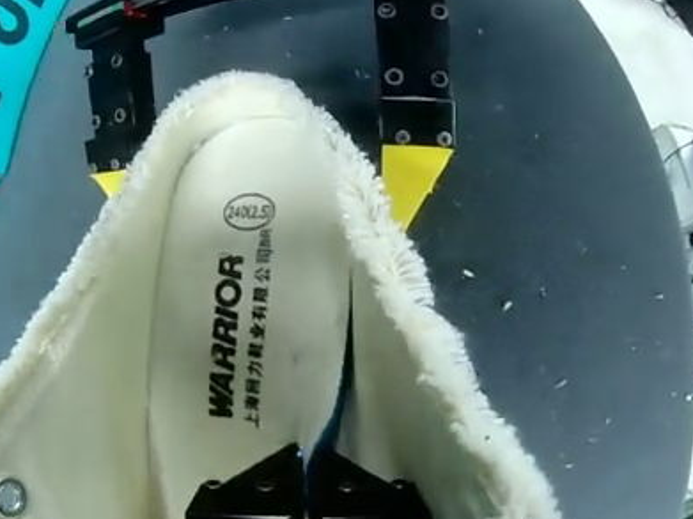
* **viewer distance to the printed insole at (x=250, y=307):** 10.1 centimetres
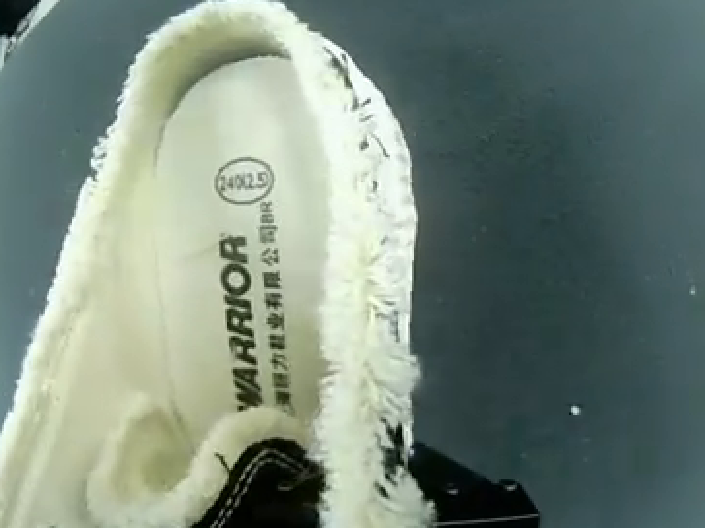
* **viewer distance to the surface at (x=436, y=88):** 11.4 centimetres
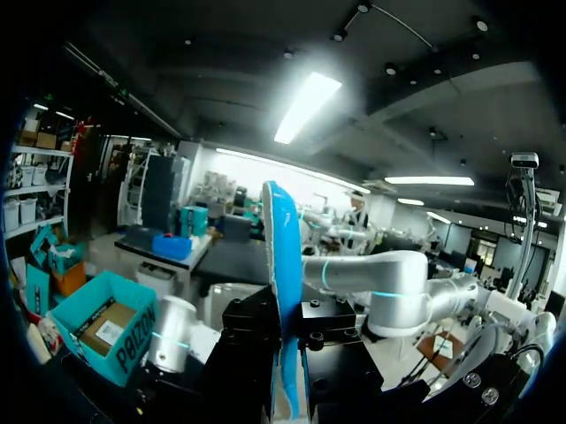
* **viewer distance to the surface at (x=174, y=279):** 148.7 centimetres
